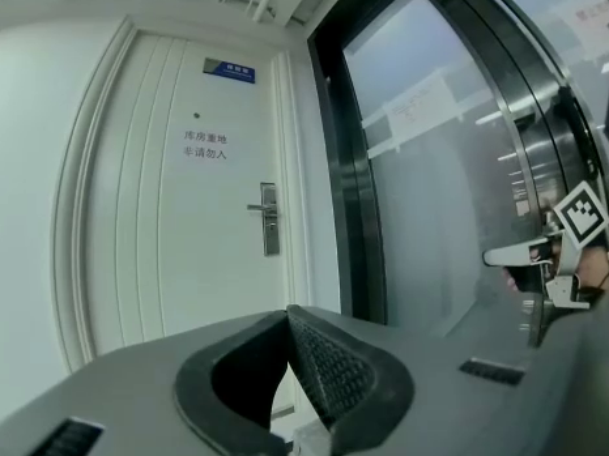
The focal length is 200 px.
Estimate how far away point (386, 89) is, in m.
0.892
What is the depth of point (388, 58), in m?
0.849
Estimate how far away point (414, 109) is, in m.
0.762
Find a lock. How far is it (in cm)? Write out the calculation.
Location: (268, 218)
Edges: (261, 183), (265, 255)
Span in the image = √((265 − 261)² + (255 − 183)²) = 72 px
True span ≈ 32.9 cm
Depth = focal length × true span ÷ span in the image = 200 × 32.9 ÷ 72 = 91.4 cm
